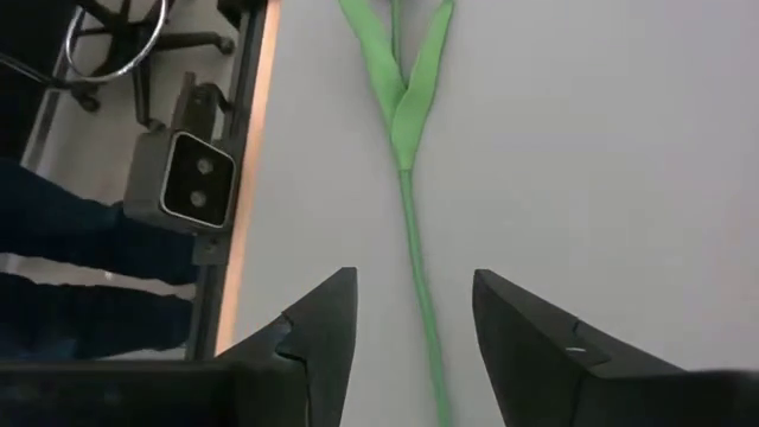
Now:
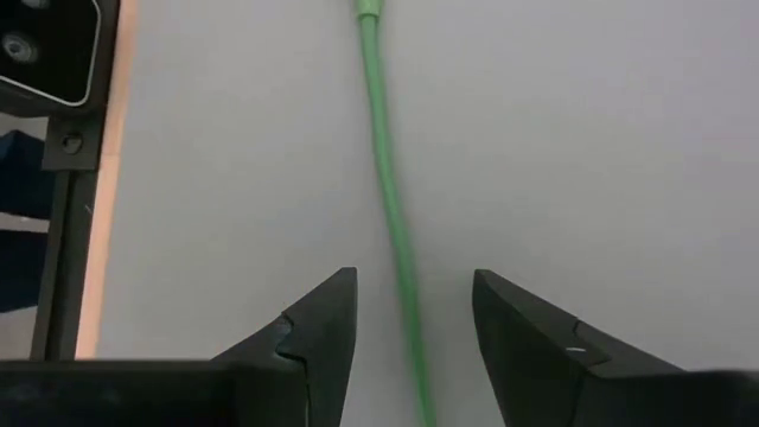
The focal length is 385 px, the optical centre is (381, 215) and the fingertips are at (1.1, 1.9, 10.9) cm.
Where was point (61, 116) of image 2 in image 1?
[206, 232]
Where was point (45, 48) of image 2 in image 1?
[208, 194]
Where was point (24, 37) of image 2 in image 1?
[200, 191]
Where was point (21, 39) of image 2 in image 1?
[199, 192]
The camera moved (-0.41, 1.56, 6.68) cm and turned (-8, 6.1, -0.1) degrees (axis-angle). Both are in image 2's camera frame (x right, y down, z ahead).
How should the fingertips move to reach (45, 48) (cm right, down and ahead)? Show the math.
In image 1: (208, 194)
Lens distortion: small
Without the rotation = (208, 194) rotated by (8, -6.1, 0.1) degrees = (152, 136)
Shift in x = 152 - 45 = 107 px
Pixels from centre = 152 - 381 = -229 px
Depth = (focal length × move right - pixels from centre × move ahead) / shift = (385 × (-0.41) - (-229) × 6.68) / 107 = (-157.85 - (-1529.72)) / 107 = 1371.87 / 107 = 12.8 cm
Right of the camera ≈ -11.3 cm
Down from the camera ≈ -5.7 cm
From the fingertips = (right, down, depth) - fingertips = (-11.3, -5.7, 12.8) - (1.1, 1.9, 10.9) = (-12.4, -7.6, 1.9) cm
If I closed now, would that point be between the fingertips? no
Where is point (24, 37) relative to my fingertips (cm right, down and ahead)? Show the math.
In image 1: (200, 191)
Lens distortion: small
Without the rotation = (200, 191) rotated by (8, -6.1, 0.1) degrees = (143, 133)
Shift in x = 143 - 24 = 119 px
Pixels from centre = 143 - 381 = -238 px
Depth = (focal length × move right - pixels from centre × move ahead) / shift = (385 × (-0.41) - (-238) × 6.68) / 119 = (-157.85 - (-1589.84)) / 119 = 1431.99 / 119 = 12.0 cm
Right of the camera ≈ -11.3 cm
Down from the camera ≈ -5.6 cm
From the fingertips = (right, down, depth) - fingertips = (-11.3, -5.6, 12.0) - (1.1, 1.9, 10.9) = (-12.4, -7.5, 1.1) cm
If I closed now, would that point be between the fingertips? no
